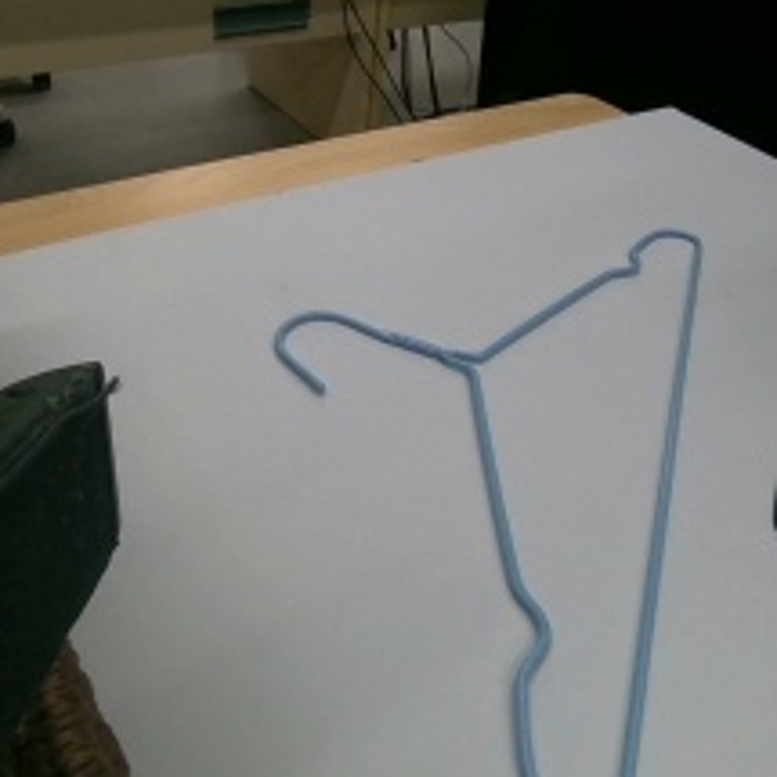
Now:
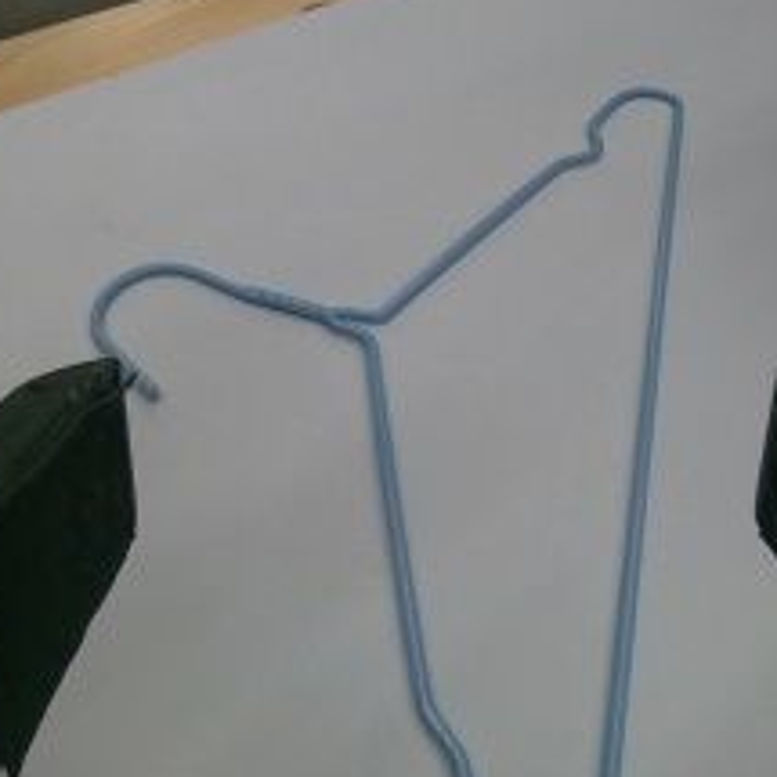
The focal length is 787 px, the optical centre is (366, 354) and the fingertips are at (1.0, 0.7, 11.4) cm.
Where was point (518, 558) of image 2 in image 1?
[580, 514]
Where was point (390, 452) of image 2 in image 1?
[488, 442]
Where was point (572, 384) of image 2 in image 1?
[619, 413]
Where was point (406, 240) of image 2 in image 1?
[496, 313]
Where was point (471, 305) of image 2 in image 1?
[545, 357]
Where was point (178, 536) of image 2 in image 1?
[336, 482]
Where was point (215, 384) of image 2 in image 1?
[363, 389]
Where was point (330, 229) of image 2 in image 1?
[441, 301]
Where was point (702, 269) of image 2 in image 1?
[716, 350]
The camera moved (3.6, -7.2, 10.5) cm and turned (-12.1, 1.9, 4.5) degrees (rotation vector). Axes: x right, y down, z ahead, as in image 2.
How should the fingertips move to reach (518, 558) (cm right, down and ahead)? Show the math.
Match in image 1: (580, 514)
Lens distortion: small
Corrected for the turn = (580, 514) rotated by (12.1, -1.9, -4.5) degrees = (554, 329)
Shift in y = 329 − 558 = -229 px
Pixels from centre = 329 − 354 = -25 px
Depth = (focal length × move down − pixels from centre × move ahead) ÷ shift = (787 × (-7.2) − (-25) × 10.5) ÷ (-229) = (-5666.4 − (-262.5)) ÷ (-229) = -5403.9 ÷ (-229) = 23.6 cm
Right of the camera = (x − centre x) × depth ÷ focal length = (518 − 366) × 23.6 ÷ 787 = 4.6 cm
Down from the camera = (y − centre y) × depth ÷ focal length = (558 − 354) × 23.6 ÷ 787 = 6.1 cm
From the fingertips = (right, down, depth) − fingertips = (4.6, 6.1, 23.6) − (1.0, 0.7, 11.4) = (3.6, 5.4, 12.2) cm
Between the fingers? no
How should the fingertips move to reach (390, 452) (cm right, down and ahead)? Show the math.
Match in image 1: (488, 442)
Lens distortion: small
Corrected for the turn = (488, 442) rotated by (12.1, -1.9, -4.5) degrees = (461, 267)
Shift in y = 267 − 452 = -185 px
Pixels from centre = 267 − 354 = -87 px
Depth = (focal length × move down − pixels from centre × move ahead) ÷ shift = (787 × (-7.2) − (-87) × 10.5) ÷ (-185) = (-5666.4 − (-913.5)) ÷ (-185) = -4752.9 ÷ (-185) = 25.7 cm
Right of the camera = (x − centre x) × depth ÷ focal length = (390 − 366) × 25.7 ÷ 787 = 0.8 cm
Down from the camera = (y − centre y) × depth ÷ focal length = (452 − 354) × 25.7 ÷ 787 = 3.2 cm
From the fingertips = (right, down, depth) − fingertips = (0.8, 3.2, 25.7) − (1.0, 0.7, 11.4) = (-0.2, 2.5, 14.3) cm
Between the fingers? no
